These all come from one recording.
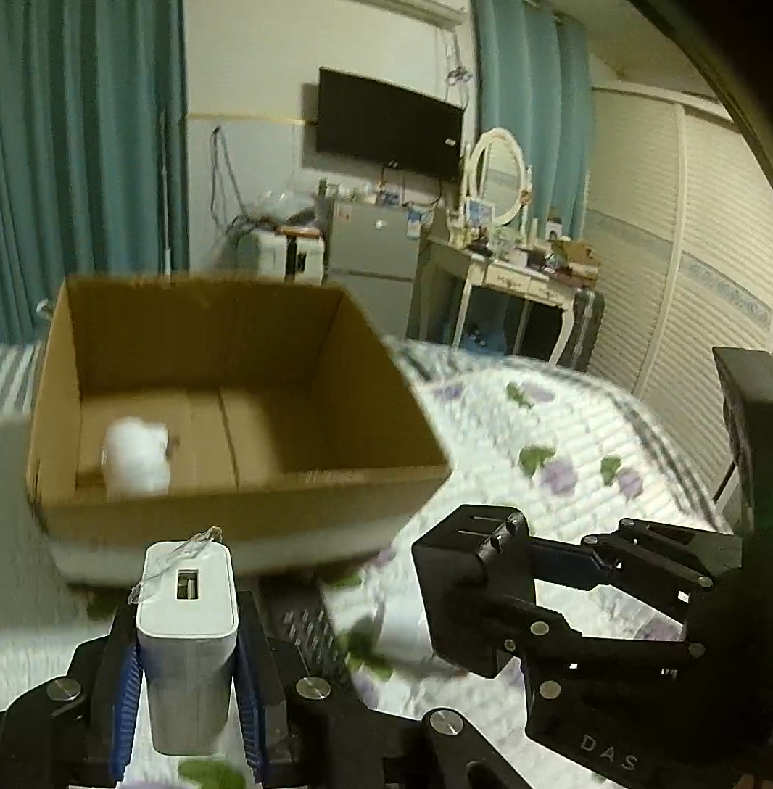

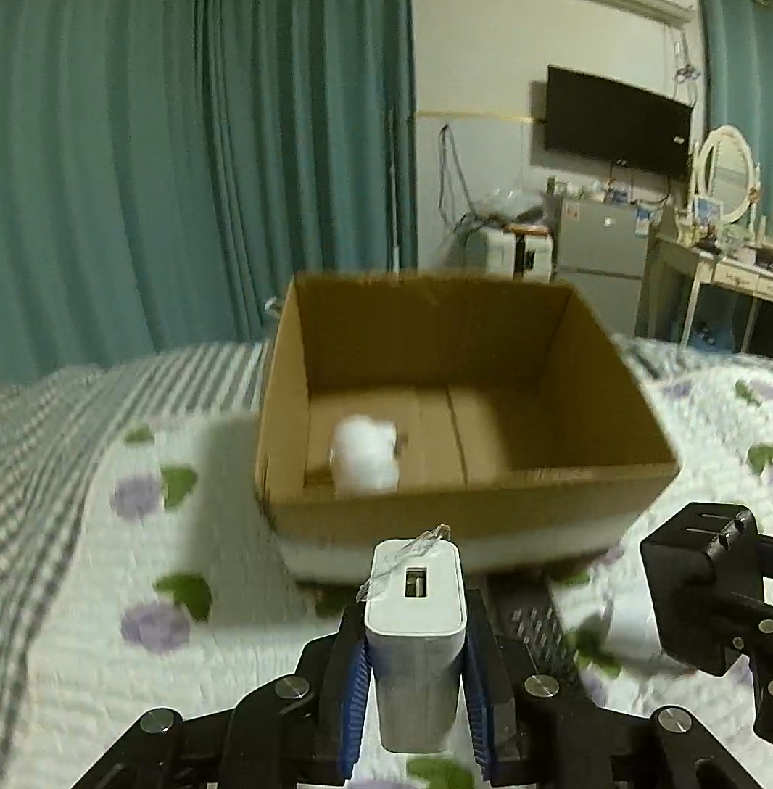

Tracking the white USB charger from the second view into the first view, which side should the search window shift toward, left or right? Left.
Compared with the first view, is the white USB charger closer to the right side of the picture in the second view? Yes.
